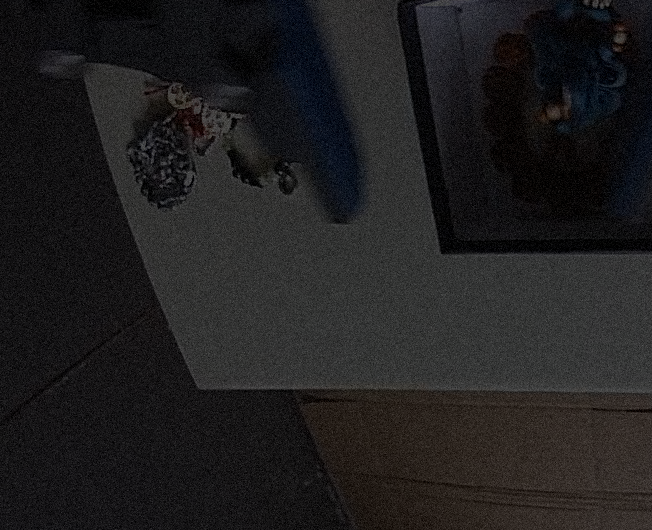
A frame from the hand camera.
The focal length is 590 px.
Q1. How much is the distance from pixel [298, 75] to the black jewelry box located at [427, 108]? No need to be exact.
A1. About 17 cm.

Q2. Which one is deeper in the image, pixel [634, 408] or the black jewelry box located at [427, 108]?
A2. Pixel [634, 408].

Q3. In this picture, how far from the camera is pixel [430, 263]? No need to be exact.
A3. About 33 cm.

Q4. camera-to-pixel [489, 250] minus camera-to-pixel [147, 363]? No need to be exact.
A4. About -62 cm.

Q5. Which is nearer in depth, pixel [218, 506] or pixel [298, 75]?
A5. Pixel [298, 75].

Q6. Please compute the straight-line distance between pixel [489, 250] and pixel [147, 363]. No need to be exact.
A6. About 72 cm.

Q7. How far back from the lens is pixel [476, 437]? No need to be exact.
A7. About 93 cm.

